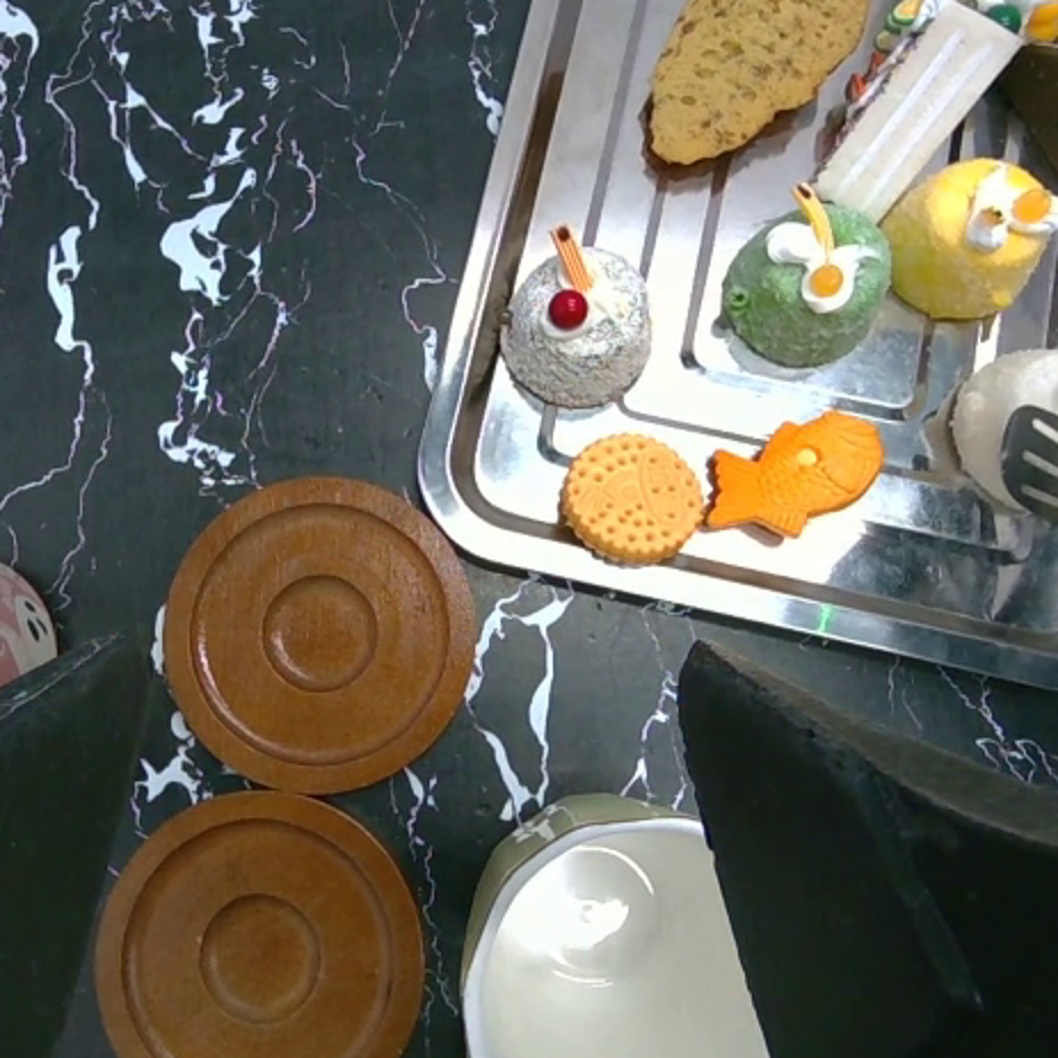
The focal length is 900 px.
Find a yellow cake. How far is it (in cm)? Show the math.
Pixel: (967, 231)
Endpoints: (903, 197), (1029, 276)
Size in the image = sqrt((1029 - 903)^2 + (276 - 197)^2) = 149 px
Physical size ≈ 5.0 cm
Depth = focal length * physical size / size in the image = 900 * 5.0 / 149 = 30.2 cm
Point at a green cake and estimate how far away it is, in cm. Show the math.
Pixel: (798, 298)
Endpoints: (757, 235), (865, 335)
Size in the image = sqrt((865 - 757)^2 + (335 - 235)^2) = 147 px
Physical size ≈ 5.1 cm
Depth = focal length * physical size / size in the image = 900 * 5.1 / 147 = 31.2 cm
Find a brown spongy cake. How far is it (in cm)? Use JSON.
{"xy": [748, 58], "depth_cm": 32.9}
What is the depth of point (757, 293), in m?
0.312
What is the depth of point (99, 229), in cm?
35.5
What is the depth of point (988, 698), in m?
0.304
